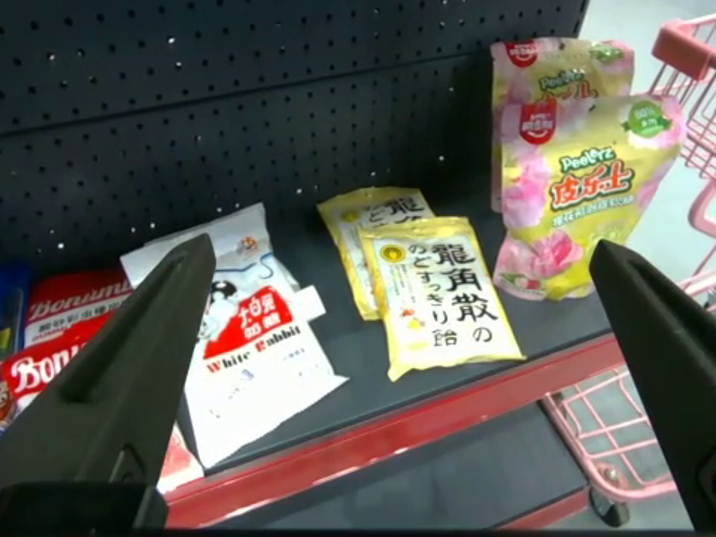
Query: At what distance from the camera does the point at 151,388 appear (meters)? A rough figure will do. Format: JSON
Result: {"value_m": 0.09}
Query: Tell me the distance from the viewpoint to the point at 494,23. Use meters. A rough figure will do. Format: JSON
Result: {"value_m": 0.53}
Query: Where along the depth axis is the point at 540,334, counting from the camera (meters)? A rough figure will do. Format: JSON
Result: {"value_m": 0.49}
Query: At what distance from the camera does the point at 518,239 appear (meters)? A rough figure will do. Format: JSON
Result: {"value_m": 0.47}
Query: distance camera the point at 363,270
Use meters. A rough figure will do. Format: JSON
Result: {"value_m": 0.52}
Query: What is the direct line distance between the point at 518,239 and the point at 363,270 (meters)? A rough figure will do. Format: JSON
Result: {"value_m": 0.16}
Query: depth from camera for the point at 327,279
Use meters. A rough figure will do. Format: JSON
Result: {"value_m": 0.53}
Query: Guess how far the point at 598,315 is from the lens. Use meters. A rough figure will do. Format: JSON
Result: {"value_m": 0.50}
